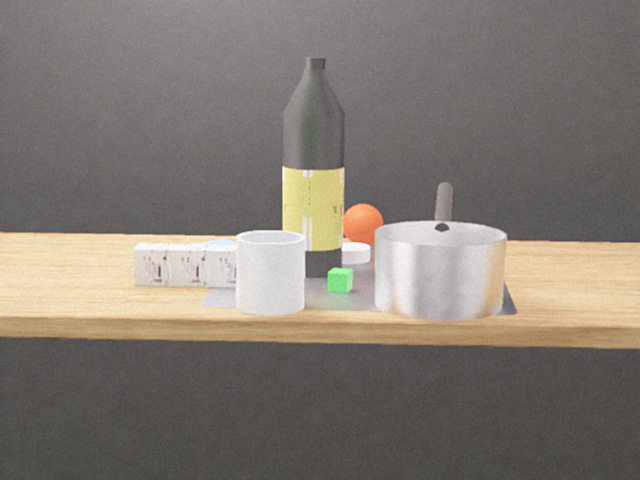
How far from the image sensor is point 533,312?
4.657 ft

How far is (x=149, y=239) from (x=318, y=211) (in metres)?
0.400

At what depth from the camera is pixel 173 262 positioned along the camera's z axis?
1.523 m

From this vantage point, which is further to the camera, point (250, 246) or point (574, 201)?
point (574, 201)

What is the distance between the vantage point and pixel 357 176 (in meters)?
2.132

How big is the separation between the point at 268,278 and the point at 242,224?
78.6 cm

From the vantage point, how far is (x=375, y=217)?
5.890 feet

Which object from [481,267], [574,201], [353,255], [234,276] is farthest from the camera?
[574,201]

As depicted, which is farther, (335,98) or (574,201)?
(574,201)

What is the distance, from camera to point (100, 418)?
224.3cm

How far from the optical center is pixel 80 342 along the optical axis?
221.3cm

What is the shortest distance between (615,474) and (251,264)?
118.0cm

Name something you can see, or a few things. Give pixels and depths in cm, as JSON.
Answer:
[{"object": "mug", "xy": [270, 272], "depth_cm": 137.8}, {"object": "box", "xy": [185, 265], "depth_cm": 152.3}]

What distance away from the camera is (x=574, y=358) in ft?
7.190

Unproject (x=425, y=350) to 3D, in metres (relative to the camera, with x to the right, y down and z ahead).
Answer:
(0.209, 0.219, 2.197)

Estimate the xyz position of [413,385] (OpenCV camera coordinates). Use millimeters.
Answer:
(186, 290, 2212)

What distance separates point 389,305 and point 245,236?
207 millimetres

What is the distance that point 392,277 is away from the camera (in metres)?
1.390
